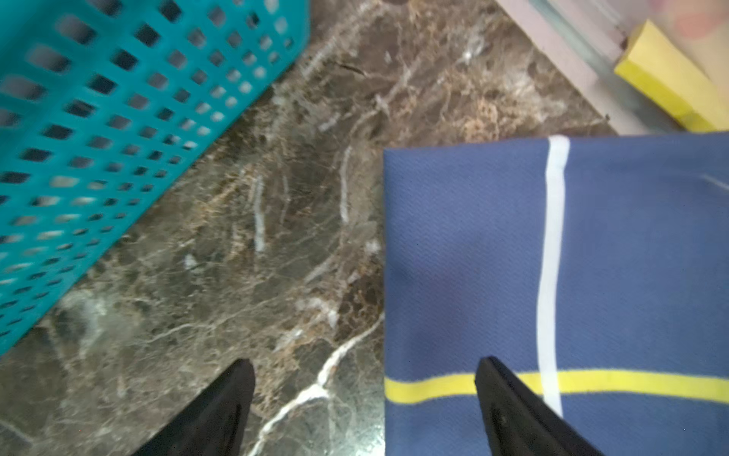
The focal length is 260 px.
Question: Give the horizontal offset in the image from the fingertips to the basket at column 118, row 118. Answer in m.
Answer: About 0.095 meters left.

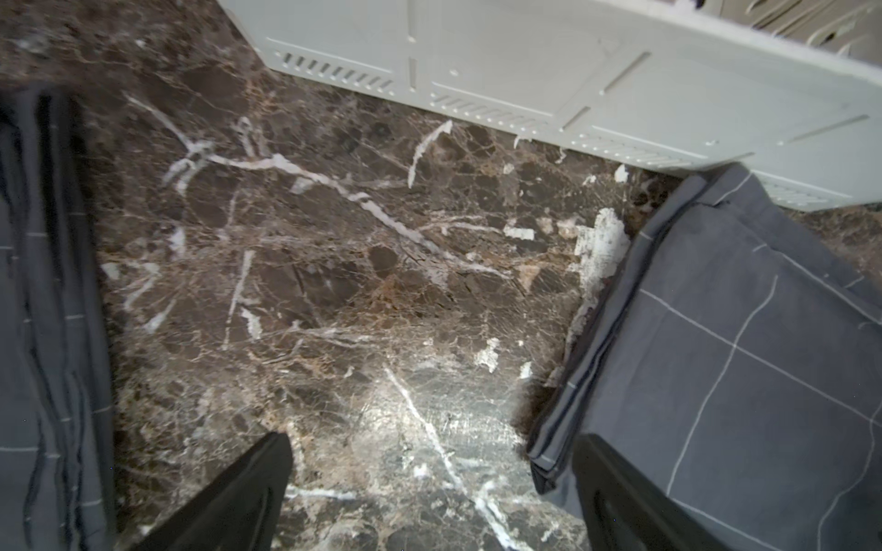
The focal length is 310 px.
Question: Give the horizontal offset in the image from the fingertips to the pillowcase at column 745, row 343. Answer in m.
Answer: About 0.193 meters right.

